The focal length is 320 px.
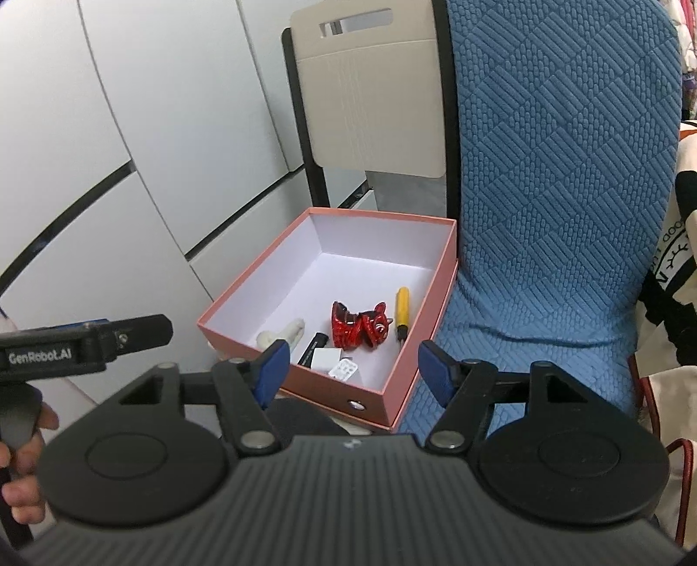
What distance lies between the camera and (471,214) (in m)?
0.517

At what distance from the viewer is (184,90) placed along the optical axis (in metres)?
0.494

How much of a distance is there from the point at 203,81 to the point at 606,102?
0.727 metres

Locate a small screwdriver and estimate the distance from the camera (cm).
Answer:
(402, 311), 50.9 cm

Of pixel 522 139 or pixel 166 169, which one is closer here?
pixel 522 139

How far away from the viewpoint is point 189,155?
55.5cm

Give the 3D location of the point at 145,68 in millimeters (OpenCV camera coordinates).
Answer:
(-376, -366, 404)

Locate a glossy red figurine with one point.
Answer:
(360, 325)

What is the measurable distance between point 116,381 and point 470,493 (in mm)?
672

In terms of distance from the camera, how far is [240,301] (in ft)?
1.667

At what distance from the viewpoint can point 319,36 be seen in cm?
47.2

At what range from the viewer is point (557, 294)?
1.631 feet

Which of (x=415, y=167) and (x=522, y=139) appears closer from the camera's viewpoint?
(x=522, y=139)

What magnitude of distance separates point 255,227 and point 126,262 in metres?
0.340

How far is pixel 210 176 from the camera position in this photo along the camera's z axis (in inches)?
24.15

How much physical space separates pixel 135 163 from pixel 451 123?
54.5 centimetres

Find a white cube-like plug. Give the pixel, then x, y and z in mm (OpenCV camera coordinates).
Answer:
[326,359], at (-36, 117, 410)

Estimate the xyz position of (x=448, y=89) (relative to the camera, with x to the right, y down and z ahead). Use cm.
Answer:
(14.7, -27.9, 42.3)

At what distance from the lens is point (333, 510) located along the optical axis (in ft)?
0.129

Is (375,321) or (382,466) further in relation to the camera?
(375,321)
